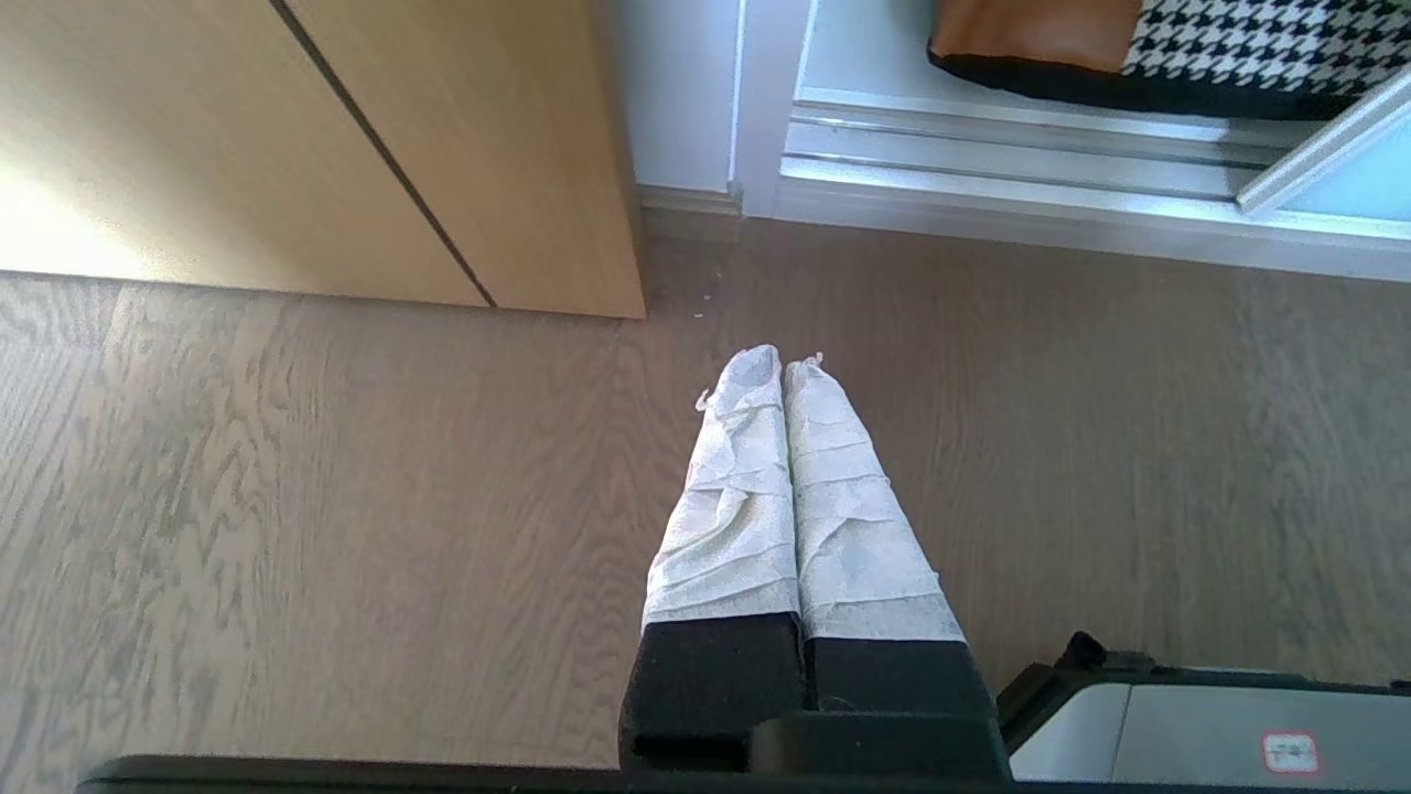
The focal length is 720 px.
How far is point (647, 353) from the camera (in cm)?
75.2
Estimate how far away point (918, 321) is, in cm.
76.9
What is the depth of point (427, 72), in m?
0.402
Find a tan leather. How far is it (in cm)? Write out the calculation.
Position in the image: (1065, 42)
Endpoints: (933, 36), (1131, 36)
Apparent size = 1131 - 933 = 198 px
Actual size ~ 18.3 cm
Distance = focal length * actual size / apparent size = 720 * 18.3 / 198 = 66.5 cm
